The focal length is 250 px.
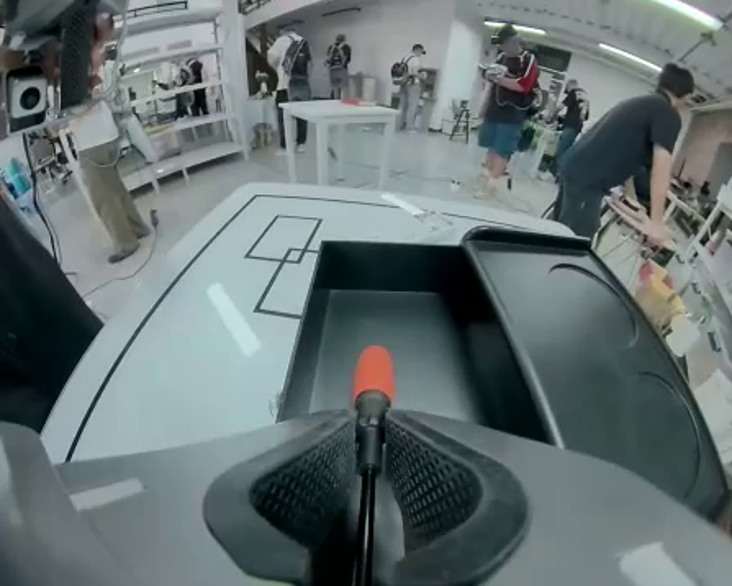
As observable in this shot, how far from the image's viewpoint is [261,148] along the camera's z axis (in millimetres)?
2987

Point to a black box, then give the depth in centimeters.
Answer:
(390, 321), 20.3 centimeters

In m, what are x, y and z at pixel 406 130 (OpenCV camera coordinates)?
(0.763, -3.071, 4.103)

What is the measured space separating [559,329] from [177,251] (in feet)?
1.28

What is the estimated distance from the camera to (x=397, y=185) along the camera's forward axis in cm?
232.6

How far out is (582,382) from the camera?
10.7 cm

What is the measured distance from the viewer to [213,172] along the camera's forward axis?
7.852 feet

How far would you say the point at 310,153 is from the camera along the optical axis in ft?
9.28

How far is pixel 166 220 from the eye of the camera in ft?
5.67

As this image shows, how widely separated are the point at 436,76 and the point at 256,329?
17.845 feet

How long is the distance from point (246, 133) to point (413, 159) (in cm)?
217.3

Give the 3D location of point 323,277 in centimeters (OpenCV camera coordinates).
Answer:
(-3.3, -1.2, 19.1)

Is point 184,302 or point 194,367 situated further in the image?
point 184,302

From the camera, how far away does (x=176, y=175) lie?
2.35 m

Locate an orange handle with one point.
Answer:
(370, 374)

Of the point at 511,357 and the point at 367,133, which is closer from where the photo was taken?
the point at 511,357

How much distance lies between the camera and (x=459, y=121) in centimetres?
403.9

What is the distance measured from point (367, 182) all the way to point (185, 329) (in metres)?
2.42

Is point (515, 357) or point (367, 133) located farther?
point (367, 133)
